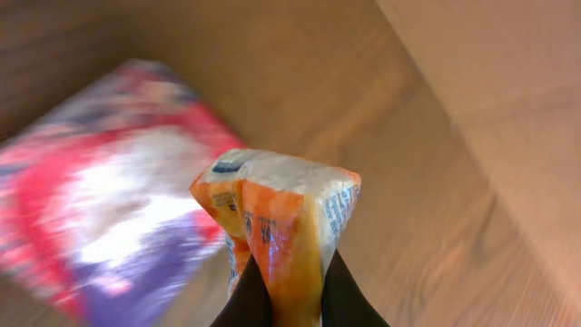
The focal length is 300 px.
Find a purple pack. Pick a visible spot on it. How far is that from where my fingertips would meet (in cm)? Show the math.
Where the fingertips would meet: at (287, 270), depth ≈ 9.5 cm
Purple pack: at (108, 200), depth ≈ 15.9 cm
Ahead = object depth - fingertip depth = 15.9 - 9.5 = 6.4 cm
Right of the fingertips ≈ -9.7 cm
Down from the fingertips ≈ -1.4 cm
Total distance = sqrt(ahead^2 + right^2 + down^2) = sqrt(6.4^2 + (-9.7)^2 + (-1.4)^2) = 11.7 cm
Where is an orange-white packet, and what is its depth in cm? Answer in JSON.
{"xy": [283, 213], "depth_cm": 6.6}
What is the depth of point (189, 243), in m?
0.171
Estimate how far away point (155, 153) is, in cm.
16.7
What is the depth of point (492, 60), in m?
0.302
